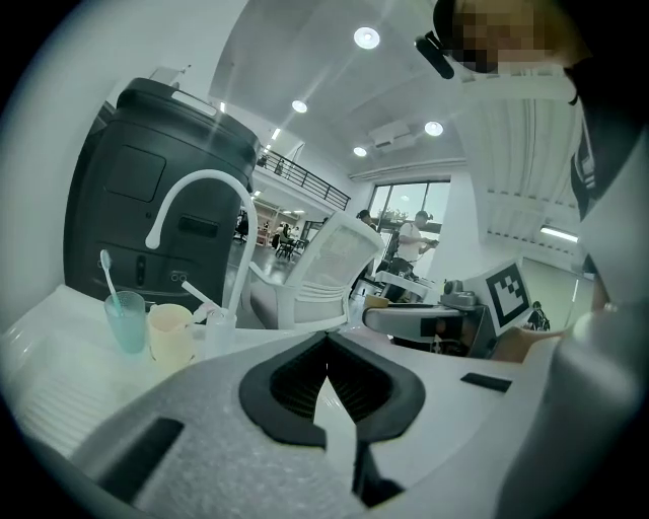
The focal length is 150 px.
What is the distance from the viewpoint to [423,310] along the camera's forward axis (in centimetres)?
14.2

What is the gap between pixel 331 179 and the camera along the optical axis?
5.76m

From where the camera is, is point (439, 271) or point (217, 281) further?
point (439, 271)

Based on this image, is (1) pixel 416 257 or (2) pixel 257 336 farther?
(1) pixel 416 257

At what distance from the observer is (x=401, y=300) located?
5.684 ft

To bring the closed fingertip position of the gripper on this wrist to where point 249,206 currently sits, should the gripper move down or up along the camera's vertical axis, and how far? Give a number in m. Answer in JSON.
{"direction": "up", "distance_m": 0.137}

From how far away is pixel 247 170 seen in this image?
459 millimetres

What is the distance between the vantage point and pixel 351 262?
69.7 centimetres

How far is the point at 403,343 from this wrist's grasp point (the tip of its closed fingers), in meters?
0.10

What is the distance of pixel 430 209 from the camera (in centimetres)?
424.9

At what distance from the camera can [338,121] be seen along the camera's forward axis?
12.910ft

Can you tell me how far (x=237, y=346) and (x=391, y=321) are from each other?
1.126 ft

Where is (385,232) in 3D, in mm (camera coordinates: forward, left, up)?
(5269, -2237, 881)

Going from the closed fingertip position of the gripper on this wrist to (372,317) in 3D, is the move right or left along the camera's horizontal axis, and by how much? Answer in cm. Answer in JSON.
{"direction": "right", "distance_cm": 4.6}

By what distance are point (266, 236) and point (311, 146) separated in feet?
12.34

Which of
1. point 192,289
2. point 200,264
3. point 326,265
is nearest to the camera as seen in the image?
point 192,289

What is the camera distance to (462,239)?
127.68 inches

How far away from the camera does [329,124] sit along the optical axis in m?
4.12

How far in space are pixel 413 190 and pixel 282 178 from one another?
462.8 cm

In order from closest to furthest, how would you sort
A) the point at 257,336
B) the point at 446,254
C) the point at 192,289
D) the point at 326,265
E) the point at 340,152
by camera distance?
the point at 192,289, the point at 257,336, the point at 326,265, the point at 446,254, the point at 340,152

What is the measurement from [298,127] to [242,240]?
4.37 meters

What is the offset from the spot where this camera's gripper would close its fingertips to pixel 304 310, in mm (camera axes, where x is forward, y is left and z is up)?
(483, 86, -164)

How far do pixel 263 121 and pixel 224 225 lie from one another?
6.07m

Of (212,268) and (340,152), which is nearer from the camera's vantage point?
(212,268)

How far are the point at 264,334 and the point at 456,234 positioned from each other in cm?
490.8

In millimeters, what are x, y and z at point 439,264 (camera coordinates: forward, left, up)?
(3616, -3175, -198)

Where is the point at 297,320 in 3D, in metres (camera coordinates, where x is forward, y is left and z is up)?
(0.552, 0.101, -0.244)
